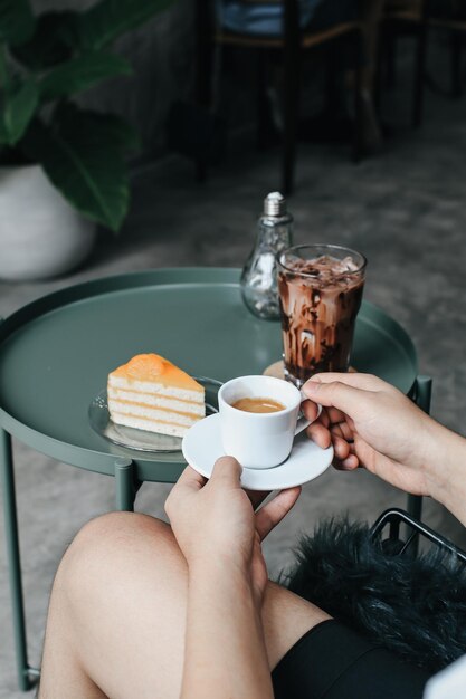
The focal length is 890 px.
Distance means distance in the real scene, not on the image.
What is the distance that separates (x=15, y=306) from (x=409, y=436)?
6.01 feet

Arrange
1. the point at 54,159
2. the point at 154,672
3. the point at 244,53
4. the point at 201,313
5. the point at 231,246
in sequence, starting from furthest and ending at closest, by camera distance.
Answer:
the point at 244,53 → the point at 231,246 → the point at 54,159 → the point at 201,313 → the point at 154,672

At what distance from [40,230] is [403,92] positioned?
315 centimetres

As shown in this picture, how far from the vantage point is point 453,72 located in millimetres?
5086

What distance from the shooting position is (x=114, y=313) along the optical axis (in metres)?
1.40

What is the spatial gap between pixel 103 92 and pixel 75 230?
97cm

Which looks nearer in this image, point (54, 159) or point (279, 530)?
point (279, 530)

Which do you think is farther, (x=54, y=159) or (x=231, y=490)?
(x=54, y=159)

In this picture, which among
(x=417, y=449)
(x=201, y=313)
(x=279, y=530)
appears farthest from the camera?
(x=279, y=530)

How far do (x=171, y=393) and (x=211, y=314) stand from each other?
359 millimetres

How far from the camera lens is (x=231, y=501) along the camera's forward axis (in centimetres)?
78

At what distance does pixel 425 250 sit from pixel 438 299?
424 millimetres

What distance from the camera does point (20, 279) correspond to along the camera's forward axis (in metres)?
2.72

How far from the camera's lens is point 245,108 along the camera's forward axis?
4.26 meters

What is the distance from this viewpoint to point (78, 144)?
256 cm

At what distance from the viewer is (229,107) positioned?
4156mm

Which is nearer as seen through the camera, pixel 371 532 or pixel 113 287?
pixel 371 532

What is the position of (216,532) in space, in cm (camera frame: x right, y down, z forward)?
(-1, 16, 76)

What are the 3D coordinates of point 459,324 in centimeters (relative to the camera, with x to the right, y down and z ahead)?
(64, -7, 252)

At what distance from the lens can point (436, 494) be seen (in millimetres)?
955

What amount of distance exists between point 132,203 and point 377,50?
1443mm

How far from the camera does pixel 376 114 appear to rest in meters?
4.21

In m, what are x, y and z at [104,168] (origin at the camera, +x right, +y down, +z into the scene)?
(-0.36, -0.51, 2.51)
